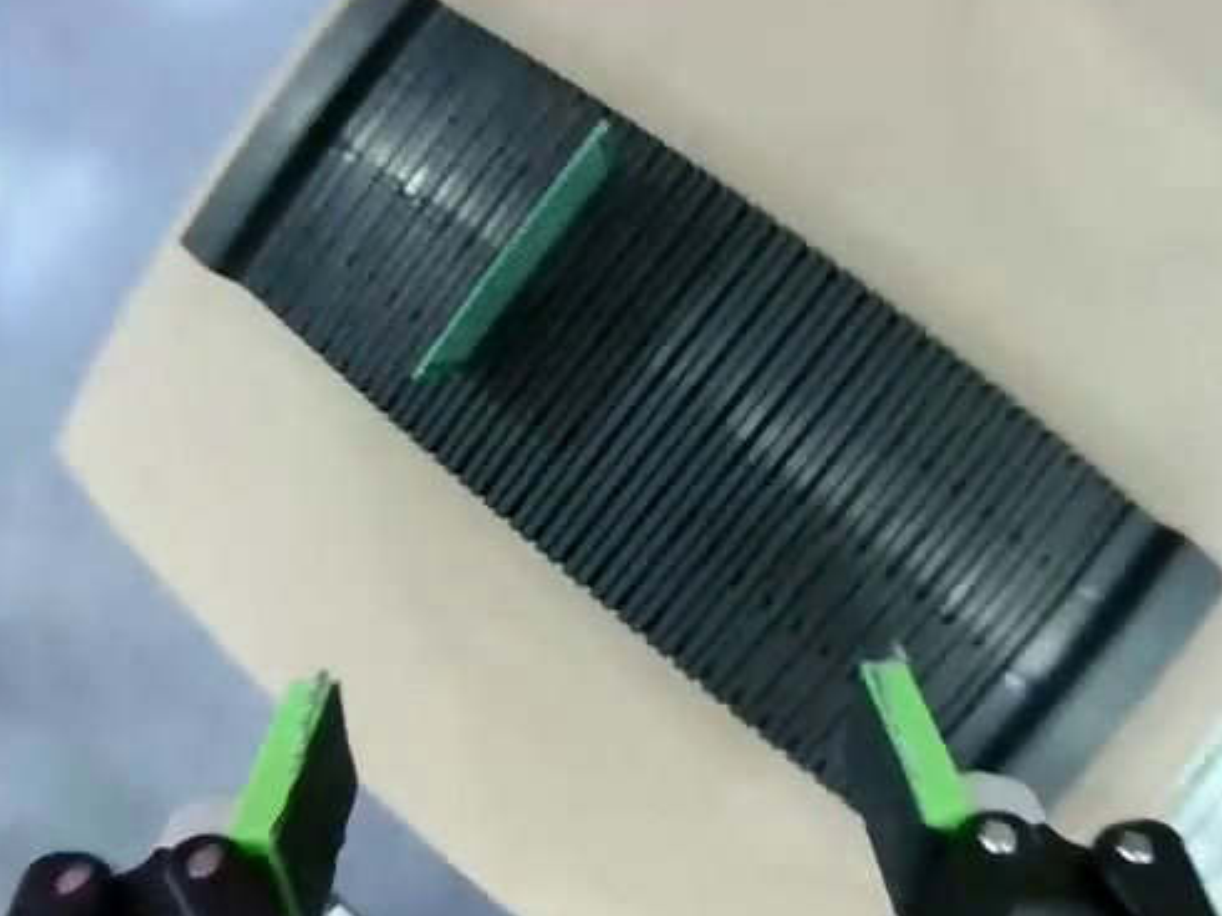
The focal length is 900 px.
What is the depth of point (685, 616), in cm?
37.5
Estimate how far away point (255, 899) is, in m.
0.084
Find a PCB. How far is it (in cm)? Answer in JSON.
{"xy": [513, 252], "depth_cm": 34.3}
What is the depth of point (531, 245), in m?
0.362
